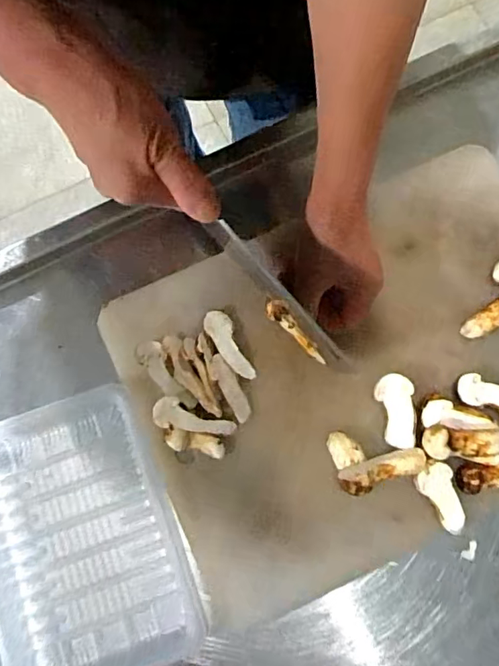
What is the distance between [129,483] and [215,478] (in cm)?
7.1

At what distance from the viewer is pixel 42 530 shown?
415 mm

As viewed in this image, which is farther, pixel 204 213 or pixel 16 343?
pixel 16 343

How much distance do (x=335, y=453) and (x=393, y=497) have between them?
0.06m

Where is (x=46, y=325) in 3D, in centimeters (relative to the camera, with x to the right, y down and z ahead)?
(-17.8, -0.6, 45.0)

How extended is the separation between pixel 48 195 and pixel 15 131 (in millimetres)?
152

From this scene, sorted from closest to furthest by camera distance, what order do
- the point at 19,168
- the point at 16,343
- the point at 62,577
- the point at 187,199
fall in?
1. the point at 187,199
2. the point at 62,577
3. the point at 16,343
4. the point at 19,168

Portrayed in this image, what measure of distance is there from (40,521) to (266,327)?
0.795ft

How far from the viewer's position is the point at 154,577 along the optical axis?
1.332ft

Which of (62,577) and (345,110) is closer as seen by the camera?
(345,110)

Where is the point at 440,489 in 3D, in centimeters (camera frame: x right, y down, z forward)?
(14.7, 12.0, 39.6)

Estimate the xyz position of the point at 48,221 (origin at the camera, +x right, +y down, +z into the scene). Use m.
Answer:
(-0.389, -0.216, 0.997)

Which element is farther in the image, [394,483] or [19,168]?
[19,168]

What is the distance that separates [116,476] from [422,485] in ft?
0.81

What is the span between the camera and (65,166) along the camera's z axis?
101.3 centimetres

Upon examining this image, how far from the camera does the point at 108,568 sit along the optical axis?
41.1 centimetres

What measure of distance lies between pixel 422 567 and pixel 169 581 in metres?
0.20

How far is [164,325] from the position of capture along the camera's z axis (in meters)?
0.44

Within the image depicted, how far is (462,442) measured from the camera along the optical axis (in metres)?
0.39

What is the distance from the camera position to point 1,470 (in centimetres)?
42.3

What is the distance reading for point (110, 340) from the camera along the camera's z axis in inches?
17.17

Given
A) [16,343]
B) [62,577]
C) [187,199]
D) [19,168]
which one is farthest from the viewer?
[19,168]

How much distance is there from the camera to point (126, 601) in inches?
15.95
